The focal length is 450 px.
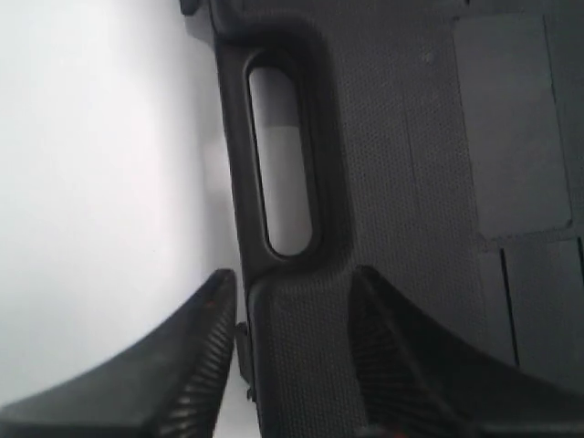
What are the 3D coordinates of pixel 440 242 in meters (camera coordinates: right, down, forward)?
(0.062, 0.018, 0.188)

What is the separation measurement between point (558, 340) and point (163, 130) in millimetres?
206

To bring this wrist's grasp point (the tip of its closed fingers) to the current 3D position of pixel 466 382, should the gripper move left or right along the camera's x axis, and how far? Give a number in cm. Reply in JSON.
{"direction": "right", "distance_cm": 2.4}

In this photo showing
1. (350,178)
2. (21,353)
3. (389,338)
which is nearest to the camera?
(389,338)

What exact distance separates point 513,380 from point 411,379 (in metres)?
0.015

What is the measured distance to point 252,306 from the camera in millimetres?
184

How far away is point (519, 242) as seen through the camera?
0.192 m

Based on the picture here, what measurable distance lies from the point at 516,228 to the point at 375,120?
0.247 ft

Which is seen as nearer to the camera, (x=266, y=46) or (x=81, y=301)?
(x=266, y=46)

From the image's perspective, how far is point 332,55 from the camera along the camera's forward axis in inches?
7.36

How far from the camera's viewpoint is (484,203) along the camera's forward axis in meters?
0.191

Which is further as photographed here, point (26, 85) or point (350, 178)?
point (26, 85)

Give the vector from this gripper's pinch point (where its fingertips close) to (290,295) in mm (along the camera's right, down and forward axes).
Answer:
(-2, 7, 60)

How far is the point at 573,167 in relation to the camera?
0.196m

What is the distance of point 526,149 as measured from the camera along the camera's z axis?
0.636 feet

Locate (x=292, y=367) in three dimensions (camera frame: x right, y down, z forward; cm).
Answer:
(0.1, 6.6, 17.7)

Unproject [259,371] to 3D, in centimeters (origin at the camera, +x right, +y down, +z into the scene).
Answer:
(-1.2, 6.9, 17.9)

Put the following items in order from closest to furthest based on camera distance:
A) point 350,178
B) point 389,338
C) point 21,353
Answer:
point 389,338 < point 350,178 < point 21,353

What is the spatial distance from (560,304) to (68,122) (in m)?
0.242

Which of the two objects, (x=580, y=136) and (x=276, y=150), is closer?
(x=580, y=136)

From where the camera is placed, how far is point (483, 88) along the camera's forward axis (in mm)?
193

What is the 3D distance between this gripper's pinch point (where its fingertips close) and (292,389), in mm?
71

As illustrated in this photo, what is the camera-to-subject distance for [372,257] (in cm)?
18.4

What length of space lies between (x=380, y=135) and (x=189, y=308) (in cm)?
12.2

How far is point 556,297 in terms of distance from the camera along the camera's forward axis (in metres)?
0.193

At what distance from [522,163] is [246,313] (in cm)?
13.3

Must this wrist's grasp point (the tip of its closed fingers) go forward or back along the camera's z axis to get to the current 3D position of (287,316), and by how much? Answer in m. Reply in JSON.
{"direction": "forward", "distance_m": 0.059}
